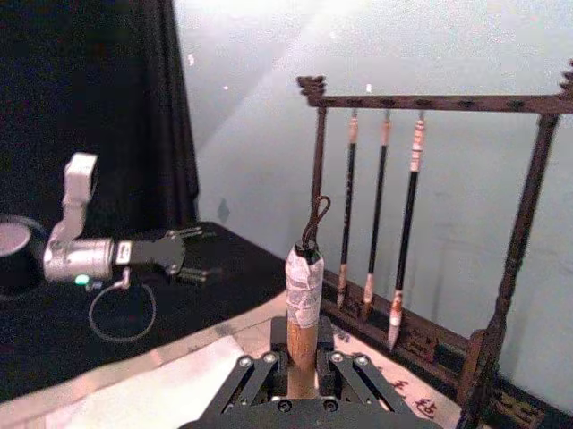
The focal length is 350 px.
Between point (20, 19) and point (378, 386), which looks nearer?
point (378, 386)

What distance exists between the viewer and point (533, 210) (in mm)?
292

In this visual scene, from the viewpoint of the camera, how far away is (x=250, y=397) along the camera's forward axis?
0.115 meters

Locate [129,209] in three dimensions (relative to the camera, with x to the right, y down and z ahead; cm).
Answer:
(-45.4, -1.5, 102.7)

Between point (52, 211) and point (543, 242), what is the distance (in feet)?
3.351

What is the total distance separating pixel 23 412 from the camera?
39.8 centimetres

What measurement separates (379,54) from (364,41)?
3.5 centimetres

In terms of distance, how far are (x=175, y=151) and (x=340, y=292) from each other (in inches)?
30.15

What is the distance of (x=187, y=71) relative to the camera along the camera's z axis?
1005 mm

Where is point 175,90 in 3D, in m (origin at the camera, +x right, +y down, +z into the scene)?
(-0.315, -0.361, 1.018)

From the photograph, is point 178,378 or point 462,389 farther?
point 178,378

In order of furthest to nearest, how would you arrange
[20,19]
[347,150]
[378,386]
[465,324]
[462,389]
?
[20,19]
[347,150]
[465,324]
[462,389]
[378,386]

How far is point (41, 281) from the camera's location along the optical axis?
0.462m

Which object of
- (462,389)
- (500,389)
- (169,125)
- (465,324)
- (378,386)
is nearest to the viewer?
(378,386)

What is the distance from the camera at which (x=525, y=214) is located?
0.965ft

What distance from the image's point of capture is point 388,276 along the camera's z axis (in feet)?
1.913

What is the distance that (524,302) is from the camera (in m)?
0.423

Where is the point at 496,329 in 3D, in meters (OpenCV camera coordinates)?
(0.198, 0.107, 0.327)

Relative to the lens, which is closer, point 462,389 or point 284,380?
point 284,380

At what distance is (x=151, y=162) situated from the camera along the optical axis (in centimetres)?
105.0

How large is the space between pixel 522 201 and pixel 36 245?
54.0 cm

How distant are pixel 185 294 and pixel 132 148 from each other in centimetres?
55.0

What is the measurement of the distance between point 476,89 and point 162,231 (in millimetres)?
896
